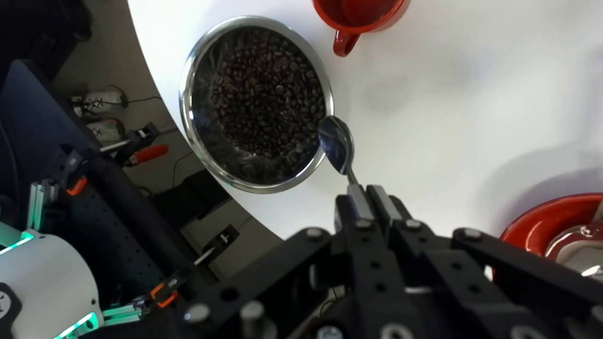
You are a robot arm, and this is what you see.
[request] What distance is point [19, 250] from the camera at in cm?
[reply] 47.6 centimetres.
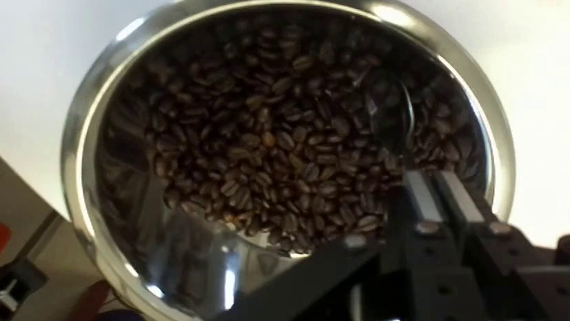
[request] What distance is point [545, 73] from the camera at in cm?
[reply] 27.8 centimetres.
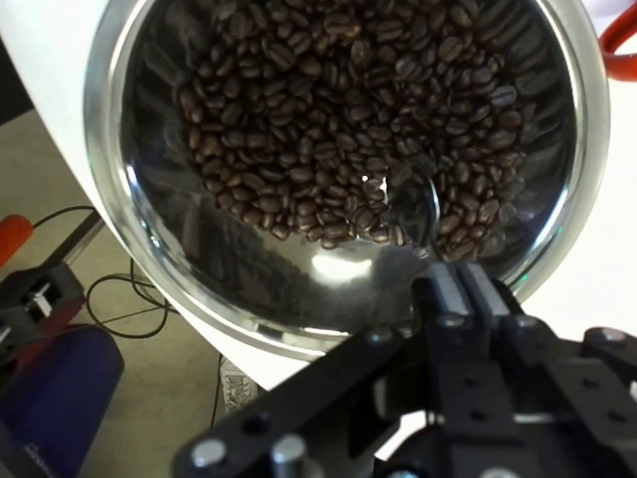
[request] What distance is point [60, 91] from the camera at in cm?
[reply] 28.4 centimetres.
